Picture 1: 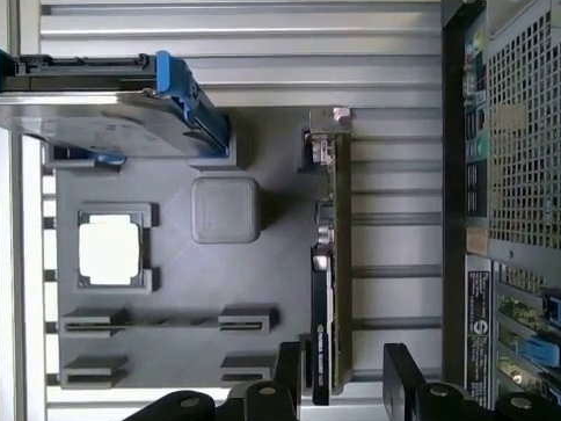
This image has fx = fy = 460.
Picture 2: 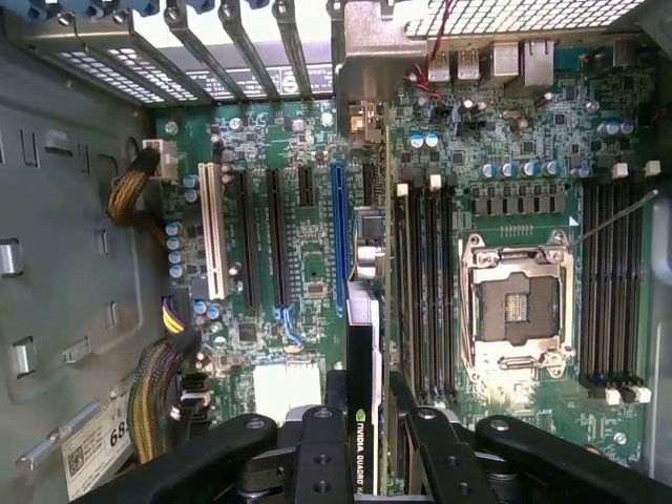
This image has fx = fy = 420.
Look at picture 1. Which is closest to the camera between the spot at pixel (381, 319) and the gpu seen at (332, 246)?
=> the gpu seen at (332, 246)
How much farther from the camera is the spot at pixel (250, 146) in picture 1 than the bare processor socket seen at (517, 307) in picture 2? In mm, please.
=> 60 mm
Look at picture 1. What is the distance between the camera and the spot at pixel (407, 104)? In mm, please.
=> roughly 336 mm
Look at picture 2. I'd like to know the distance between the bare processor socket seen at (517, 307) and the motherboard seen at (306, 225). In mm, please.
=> roughly 151 mm
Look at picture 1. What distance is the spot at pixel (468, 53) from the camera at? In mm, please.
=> roughly 302 mm
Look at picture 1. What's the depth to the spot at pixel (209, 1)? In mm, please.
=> roughly 346 mm
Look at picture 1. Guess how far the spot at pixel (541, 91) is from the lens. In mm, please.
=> roughly 212 mm
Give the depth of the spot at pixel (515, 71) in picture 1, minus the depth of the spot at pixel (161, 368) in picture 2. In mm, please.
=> 35 mm
